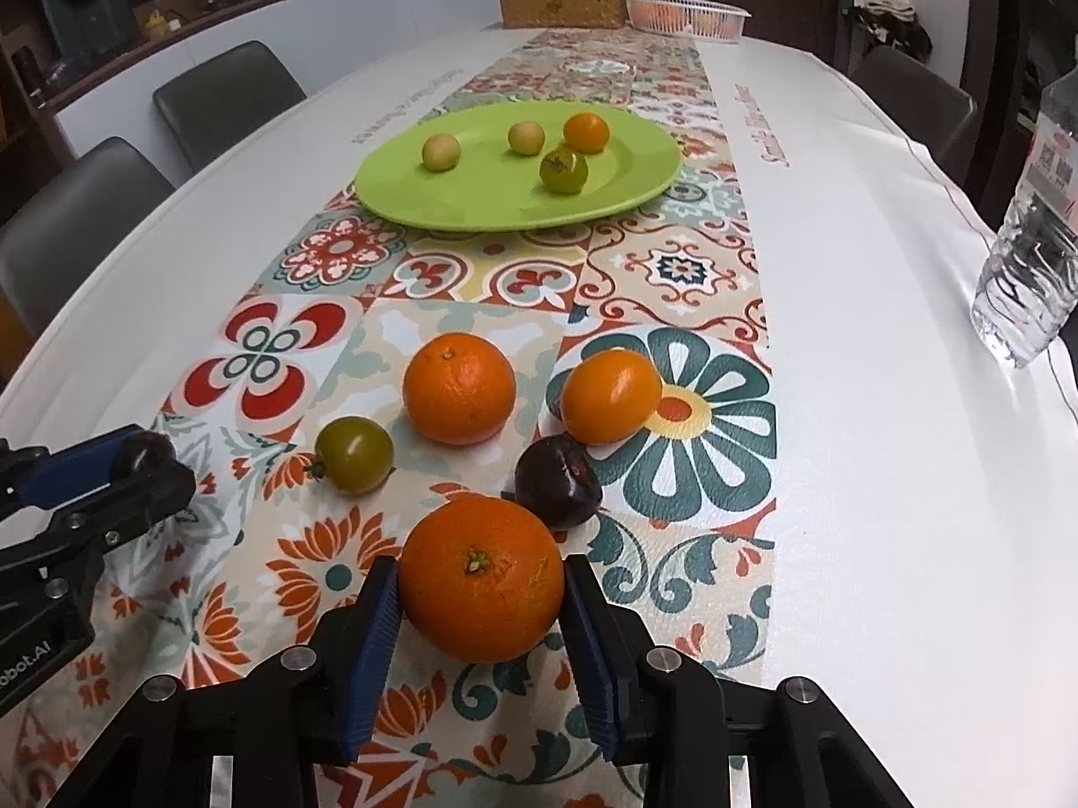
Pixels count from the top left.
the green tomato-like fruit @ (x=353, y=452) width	2.8 centimetres
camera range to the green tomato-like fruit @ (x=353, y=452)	15.6 centimetres
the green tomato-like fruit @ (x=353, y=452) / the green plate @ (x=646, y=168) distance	24.0 centimetres
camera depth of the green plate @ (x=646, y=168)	25.0 centimetres
